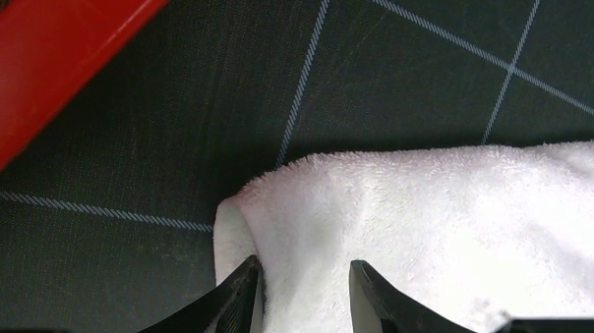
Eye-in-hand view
Query: What is the forward (approach-axis) distance from the jaw tips to the white towel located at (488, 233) in cm? Round it. Leave out the unit.
Result: 4
Query: Which direction, left or right, aligns the end effector with the white towel?
Result: right
